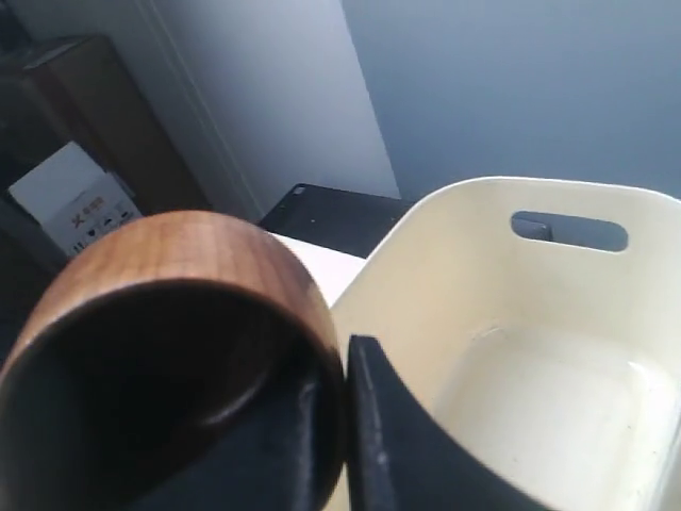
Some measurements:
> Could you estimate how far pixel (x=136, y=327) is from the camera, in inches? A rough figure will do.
5
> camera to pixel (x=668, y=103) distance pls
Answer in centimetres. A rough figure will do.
59
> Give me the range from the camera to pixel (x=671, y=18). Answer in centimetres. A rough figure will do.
53
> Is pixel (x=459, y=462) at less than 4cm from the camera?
No
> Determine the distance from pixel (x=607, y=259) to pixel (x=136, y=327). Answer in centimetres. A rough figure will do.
32
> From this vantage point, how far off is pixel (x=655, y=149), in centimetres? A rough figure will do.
64
